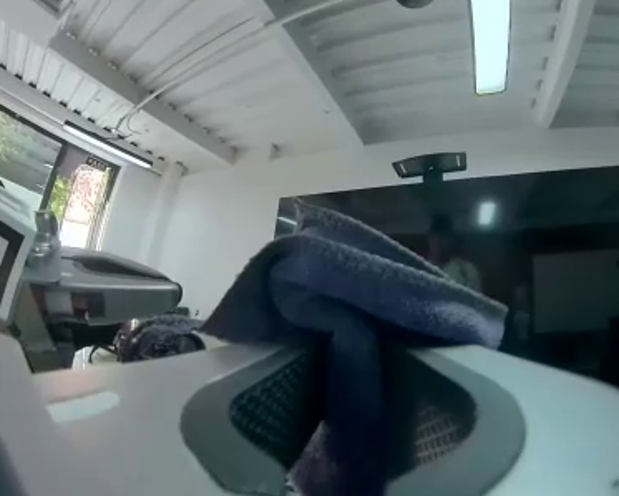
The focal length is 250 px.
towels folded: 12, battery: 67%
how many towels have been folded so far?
12 towels have been folded so far.
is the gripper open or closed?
can't tell, the fingers aren't clearly visible
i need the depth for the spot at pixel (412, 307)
Estimated at 3.4 inches.
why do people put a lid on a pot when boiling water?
a lid keeps the heat in so the water boils faster.
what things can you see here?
dark blue cloth, big black screen, window, ceiling lights, white surfaces
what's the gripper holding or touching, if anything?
it's hard to tell what the gripper is holding, but there's a bunched-up dark blue cloth right in front of the camera.
